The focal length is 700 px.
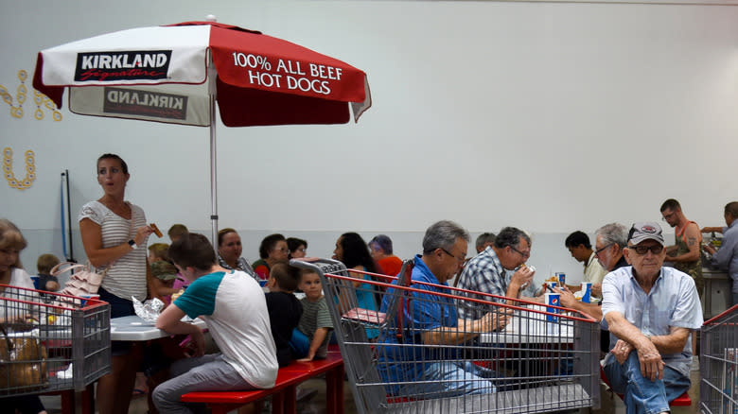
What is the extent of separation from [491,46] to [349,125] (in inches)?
79.9

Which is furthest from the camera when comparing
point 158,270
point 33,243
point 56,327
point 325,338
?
point 33,243

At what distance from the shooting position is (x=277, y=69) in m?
4.26

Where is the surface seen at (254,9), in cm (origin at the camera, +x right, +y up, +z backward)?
(-143, 248, -882)

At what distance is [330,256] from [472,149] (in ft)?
7.28

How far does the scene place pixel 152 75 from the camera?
395 cm

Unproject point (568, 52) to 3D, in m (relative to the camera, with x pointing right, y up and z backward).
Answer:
(2.49, 1.94, -8.78)

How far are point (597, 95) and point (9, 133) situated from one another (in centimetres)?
733

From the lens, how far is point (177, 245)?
3428mm

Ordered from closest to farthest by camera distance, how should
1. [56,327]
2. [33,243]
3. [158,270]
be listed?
[56,327]
[158,270]
[33,243]

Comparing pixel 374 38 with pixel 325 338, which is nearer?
pixel 325 338

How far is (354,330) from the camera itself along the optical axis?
2.87 metres

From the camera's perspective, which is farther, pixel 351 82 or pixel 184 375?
pixel 351 82

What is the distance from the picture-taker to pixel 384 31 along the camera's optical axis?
877 centimetres

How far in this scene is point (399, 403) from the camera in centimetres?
287

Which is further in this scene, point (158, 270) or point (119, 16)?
point (119, 16)

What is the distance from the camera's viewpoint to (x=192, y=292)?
3305mm

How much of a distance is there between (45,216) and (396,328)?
7.21m

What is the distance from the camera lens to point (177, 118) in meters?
5.75

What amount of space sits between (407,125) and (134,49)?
5083 mm

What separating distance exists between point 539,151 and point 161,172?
15.5 ft

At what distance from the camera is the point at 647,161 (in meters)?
8.78

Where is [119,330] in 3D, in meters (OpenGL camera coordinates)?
(-1.27, -0.63, -3.56)
